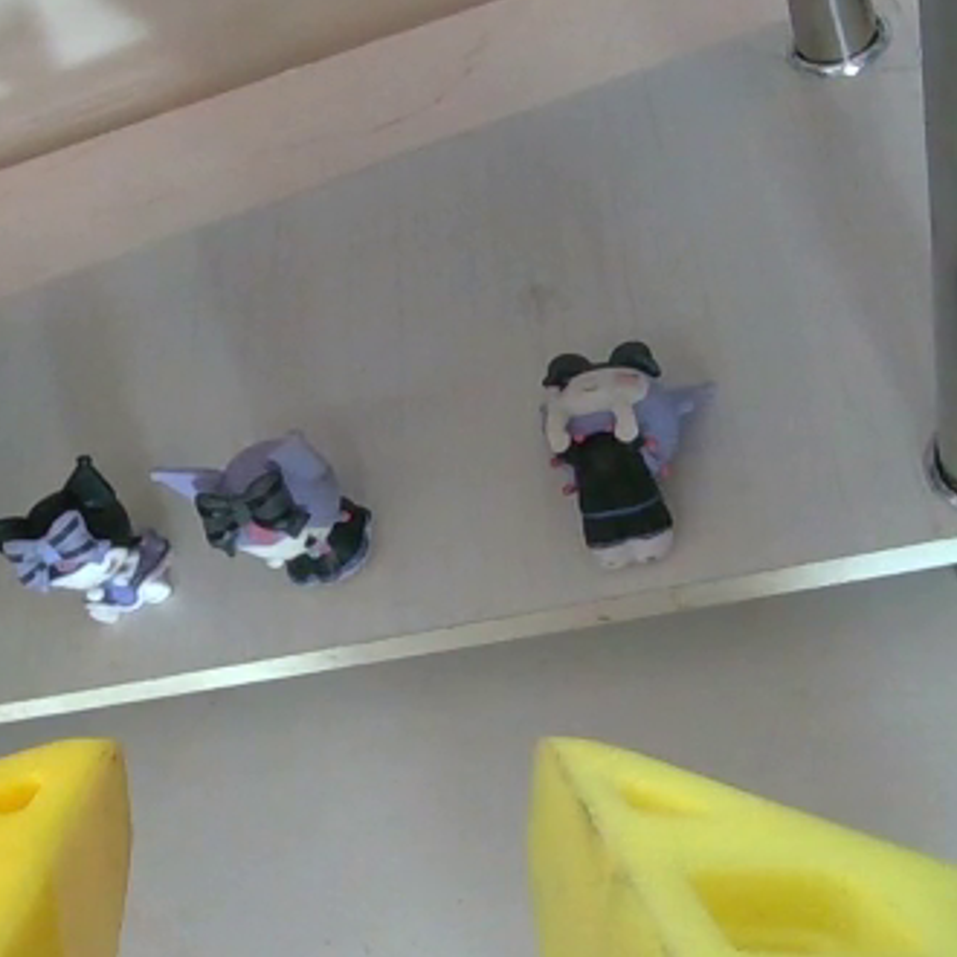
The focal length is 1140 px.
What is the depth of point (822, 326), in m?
0.32
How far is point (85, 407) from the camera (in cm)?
45.9
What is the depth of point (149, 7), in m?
0.62
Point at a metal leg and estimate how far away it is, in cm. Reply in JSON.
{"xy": [836, 27], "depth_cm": 35.6}
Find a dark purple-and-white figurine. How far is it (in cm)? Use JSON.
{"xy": [276, 506], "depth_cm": 31.7}
